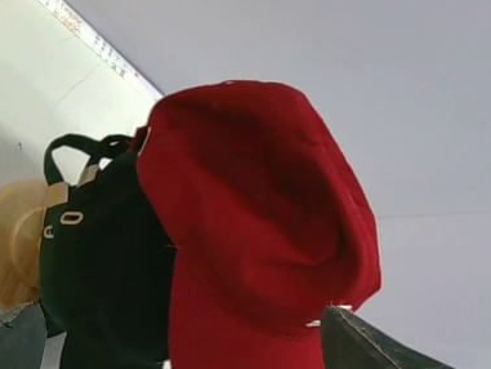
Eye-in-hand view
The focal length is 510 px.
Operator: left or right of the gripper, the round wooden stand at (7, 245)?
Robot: Left
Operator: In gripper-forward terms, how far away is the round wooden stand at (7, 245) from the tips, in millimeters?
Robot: 257 millimeters
